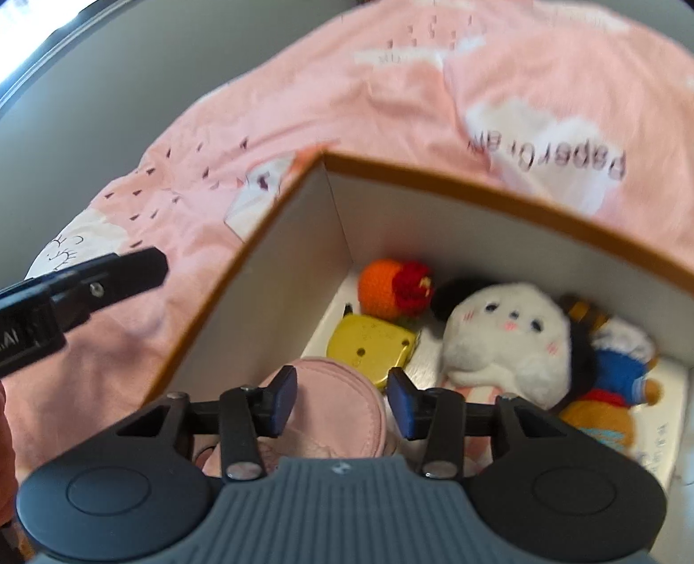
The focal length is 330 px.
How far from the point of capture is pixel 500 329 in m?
0.15

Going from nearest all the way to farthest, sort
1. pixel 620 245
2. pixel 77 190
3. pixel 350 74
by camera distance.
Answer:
pixel 620 245
pixel 350 74
pixel 77 190

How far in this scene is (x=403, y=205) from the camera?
7.21 inches

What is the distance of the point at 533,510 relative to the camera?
0.131 ft

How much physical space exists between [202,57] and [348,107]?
1.18 metres

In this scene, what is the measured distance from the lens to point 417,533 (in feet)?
0.13

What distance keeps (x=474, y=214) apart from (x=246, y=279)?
4.68 inches

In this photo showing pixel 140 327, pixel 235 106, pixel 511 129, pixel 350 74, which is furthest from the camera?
pixel 235 106

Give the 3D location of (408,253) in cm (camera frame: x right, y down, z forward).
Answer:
(4.1, -1.9, 21.9)

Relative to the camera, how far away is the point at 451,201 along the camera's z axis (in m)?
0.16

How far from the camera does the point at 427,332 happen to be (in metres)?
0.23

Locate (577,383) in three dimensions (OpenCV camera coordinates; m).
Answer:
(0.129, 0.055, 0.147)

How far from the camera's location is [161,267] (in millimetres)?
126

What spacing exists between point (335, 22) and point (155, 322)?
2.325ft

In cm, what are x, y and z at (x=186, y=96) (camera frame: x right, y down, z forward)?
(-64.2, -75.8, 108.0)

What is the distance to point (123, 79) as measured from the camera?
0.84 m

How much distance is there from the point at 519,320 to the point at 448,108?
26.3 cm

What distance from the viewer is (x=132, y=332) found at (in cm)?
20.4

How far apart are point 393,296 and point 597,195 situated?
0.653 feet

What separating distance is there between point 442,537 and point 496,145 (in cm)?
31.1

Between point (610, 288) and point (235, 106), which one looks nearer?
point (610, 288)

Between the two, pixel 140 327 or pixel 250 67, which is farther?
pixel 250 67
